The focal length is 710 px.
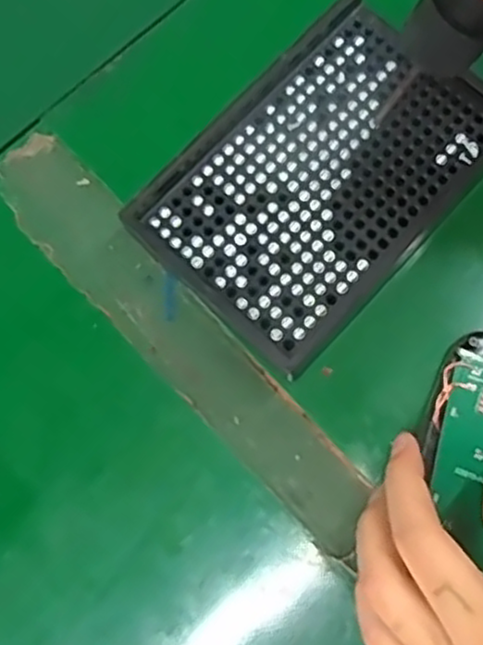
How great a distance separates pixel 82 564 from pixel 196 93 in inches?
7.91

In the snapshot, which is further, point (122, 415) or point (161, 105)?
point (161, 105)

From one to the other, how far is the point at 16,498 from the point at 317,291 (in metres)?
0.139

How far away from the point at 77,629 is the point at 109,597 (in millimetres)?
15

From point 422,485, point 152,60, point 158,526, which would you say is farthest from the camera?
point 152,60

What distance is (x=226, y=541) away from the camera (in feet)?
0.883

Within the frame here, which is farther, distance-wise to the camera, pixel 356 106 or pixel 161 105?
pixel 161 105

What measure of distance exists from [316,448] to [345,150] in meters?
0.118

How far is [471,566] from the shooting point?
0.718 feet

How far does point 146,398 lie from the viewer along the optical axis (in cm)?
28.5

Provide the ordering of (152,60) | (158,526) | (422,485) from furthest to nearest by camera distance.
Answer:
(152,60), (158,526), (422,485)

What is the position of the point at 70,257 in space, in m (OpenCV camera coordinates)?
(-0.070, -0.027, 0.299)

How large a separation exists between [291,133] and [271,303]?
7.0 cm

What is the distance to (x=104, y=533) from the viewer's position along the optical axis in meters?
0.277

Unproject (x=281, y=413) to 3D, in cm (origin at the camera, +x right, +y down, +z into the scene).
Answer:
(1.6, 3.5, 27.8)

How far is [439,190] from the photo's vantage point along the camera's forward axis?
10.72 inches

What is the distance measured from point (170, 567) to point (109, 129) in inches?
7.15

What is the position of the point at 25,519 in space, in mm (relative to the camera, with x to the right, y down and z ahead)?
(-81, 74, 281)

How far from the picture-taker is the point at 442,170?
27.4 cm

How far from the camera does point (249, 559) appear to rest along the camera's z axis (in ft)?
0.873

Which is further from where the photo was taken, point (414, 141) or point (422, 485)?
point (414, 141)

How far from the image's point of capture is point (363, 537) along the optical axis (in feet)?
0.792

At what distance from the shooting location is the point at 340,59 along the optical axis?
0.942 ft
